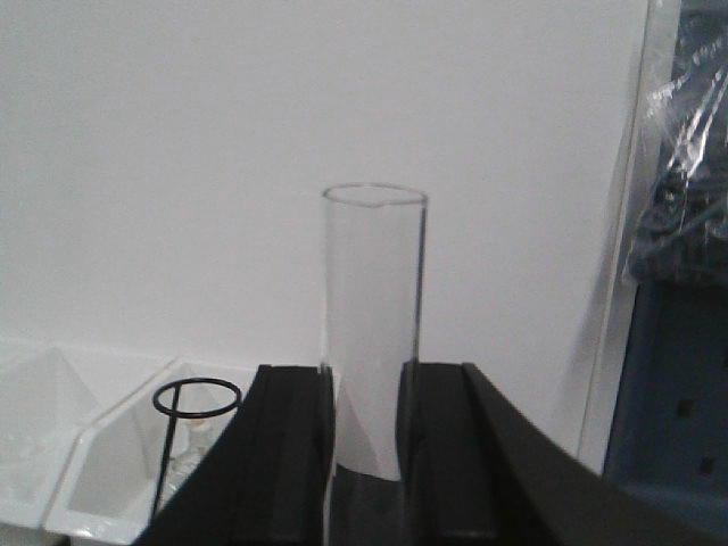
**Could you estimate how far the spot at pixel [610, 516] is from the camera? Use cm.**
Maybe 6.6 centimeters.

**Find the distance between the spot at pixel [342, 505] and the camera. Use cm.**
The depth is 11.2 centimeters.

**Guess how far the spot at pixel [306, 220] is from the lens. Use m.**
About 0.623 meters.

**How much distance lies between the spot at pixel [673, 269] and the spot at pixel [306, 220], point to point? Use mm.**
About 360 millimeters.

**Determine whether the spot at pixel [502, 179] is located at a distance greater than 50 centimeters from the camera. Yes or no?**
yes

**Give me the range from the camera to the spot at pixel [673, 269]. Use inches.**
19.3 inches, roughly.

